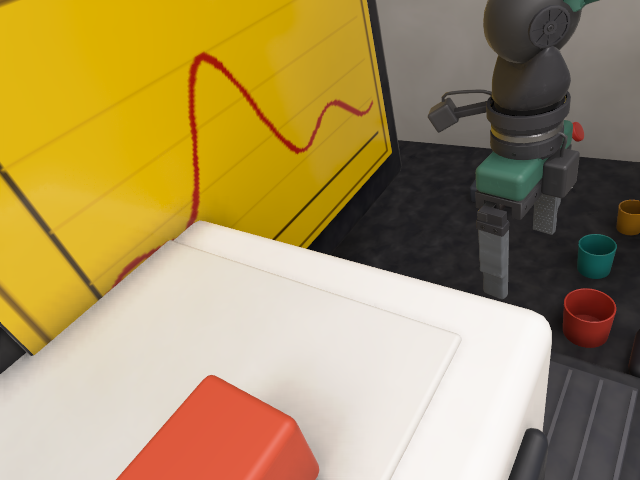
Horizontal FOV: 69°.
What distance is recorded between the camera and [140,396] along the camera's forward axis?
35.1cm

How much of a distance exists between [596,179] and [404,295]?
41.41 inches

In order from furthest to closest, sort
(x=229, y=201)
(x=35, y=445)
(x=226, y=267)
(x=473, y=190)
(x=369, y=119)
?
1. (x=473, y=190)
2. (x=369, y=119)
3. (x=229, y=201)
4. (x=226, y=267)
5. (x=35, y=445)

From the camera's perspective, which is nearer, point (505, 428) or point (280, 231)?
point (505, 428)

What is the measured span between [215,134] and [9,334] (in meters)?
0.281

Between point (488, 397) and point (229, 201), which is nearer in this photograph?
point (488, 397)

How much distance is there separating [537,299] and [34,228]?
88.8 cm

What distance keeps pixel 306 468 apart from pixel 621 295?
881 mm

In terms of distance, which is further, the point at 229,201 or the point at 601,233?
the point at 601,233

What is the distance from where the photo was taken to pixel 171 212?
50.3cm

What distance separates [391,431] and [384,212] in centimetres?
103.8

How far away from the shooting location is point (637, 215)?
0.977 m

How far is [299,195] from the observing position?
2.218 feet

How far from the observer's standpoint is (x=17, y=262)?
390 millimetres

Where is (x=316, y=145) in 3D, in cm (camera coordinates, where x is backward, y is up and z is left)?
(-68.4, 13.9, 0.5)

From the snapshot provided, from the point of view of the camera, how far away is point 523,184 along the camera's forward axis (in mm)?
415

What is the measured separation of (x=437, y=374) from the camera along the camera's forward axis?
1.003 feet

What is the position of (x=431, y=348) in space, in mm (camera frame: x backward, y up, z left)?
(-322, -75, -77)

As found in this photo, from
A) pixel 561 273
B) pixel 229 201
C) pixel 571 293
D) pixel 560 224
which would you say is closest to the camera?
pixel 229 201

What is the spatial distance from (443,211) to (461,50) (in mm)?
731

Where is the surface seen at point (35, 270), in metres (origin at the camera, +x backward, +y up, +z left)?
(-0.403, -0.026, 0.245)

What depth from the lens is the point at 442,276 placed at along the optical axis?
105.9 centimetres

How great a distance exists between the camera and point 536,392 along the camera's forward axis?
1.039ft
